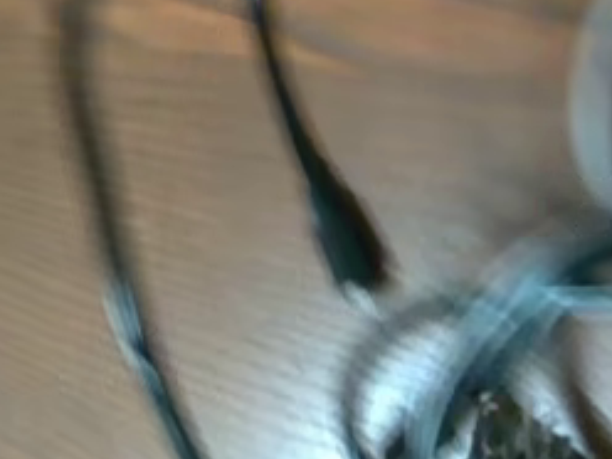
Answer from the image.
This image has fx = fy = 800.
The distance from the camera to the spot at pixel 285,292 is 21.6 centimetres.
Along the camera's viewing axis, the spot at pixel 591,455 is 18.5 centimetres out.
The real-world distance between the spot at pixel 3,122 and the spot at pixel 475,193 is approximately 16.1 centimetres.
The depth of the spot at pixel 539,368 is 18.8 centimetres.
